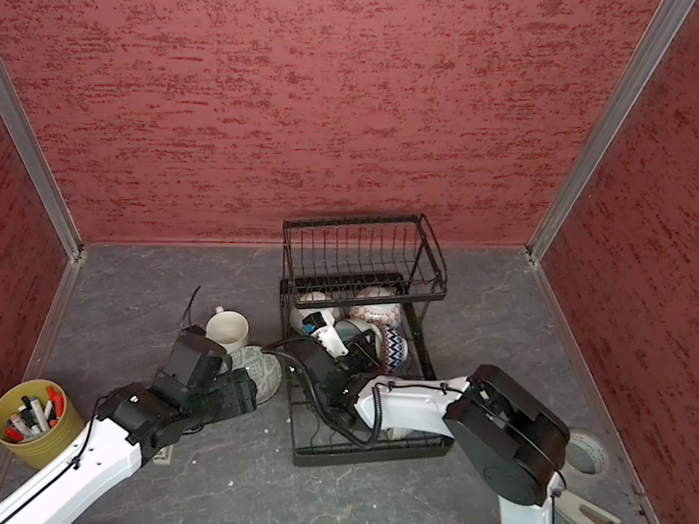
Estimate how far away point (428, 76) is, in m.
0.93
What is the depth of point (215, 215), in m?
1.19
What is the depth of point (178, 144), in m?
1.04
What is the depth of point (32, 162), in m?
1.05
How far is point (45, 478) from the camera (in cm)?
47.2
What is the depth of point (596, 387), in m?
1.05
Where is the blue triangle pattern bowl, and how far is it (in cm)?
(384, 315), 102.6 cm
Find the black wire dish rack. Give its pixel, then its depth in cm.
(352, 260), 94.0 cm
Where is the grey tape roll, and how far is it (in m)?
(580, 451), 0.903 m
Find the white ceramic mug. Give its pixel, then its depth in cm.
(229, 328), 99.9 cm
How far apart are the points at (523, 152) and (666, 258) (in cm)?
35.7
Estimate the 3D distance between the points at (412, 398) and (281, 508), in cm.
36.9
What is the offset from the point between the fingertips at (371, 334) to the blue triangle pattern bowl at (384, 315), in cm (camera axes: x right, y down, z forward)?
4.5, -3.1, 10.0
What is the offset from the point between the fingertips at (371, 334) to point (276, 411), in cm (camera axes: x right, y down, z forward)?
-18.3, 15.5, 2.8
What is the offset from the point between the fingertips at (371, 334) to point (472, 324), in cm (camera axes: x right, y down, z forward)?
25.7, -0.7, 16.8
